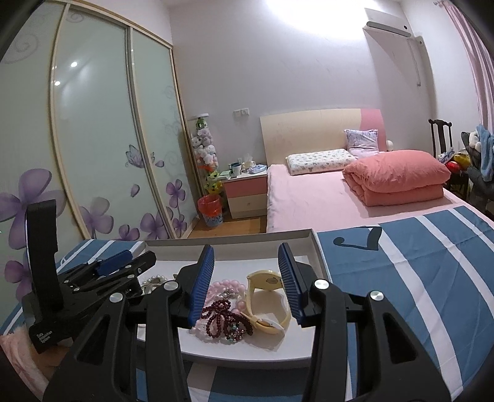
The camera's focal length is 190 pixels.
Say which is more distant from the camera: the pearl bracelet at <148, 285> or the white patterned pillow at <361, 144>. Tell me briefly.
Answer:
The white patterned pillow, by depth.
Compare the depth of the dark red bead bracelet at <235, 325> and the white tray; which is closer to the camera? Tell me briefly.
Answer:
The dark red bead bracelet is closer to the camera.
